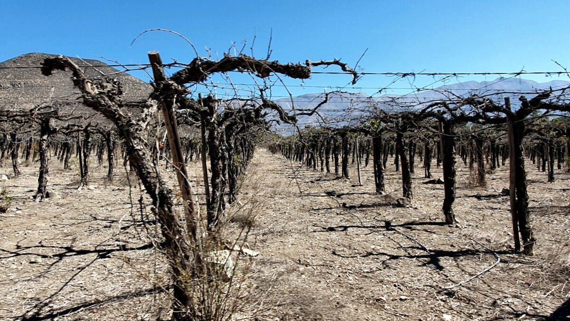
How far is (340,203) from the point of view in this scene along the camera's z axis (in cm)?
1090

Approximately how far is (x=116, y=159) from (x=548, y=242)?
7.55 meters

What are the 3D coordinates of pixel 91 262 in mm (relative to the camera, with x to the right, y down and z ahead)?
(-3094, 1625, 5305)

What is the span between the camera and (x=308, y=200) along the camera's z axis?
454 inches

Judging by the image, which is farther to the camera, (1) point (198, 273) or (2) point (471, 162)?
(2) point (471, 162)

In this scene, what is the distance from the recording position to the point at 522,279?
15.3 feet

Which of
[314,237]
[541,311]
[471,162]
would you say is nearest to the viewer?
[541,311]

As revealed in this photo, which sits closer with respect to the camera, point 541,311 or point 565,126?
point 541,311

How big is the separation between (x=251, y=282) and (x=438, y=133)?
3233 mm

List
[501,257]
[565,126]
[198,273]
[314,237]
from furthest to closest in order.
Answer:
[565,126] → [314,237] → [501,257] → [198,273]

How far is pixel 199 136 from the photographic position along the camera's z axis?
23469 mm

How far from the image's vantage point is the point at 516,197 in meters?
5.66

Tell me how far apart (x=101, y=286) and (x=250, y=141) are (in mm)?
16540

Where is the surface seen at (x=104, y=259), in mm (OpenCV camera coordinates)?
(-2947, 1623, 5426)

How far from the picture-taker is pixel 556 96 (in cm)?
402

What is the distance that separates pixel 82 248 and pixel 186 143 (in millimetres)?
22431

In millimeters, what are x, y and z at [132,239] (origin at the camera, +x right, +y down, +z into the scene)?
(-2983, 1545, 6504)

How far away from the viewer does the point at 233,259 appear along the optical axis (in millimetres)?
4582

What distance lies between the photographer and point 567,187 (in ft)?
43.8

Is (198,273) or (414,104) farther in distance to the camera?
(414,104)

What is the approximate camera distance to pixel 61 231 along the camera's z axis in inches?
285

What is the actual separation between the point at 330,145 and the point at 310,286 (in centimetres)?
2121

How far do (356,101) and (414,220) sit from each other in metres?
4.41
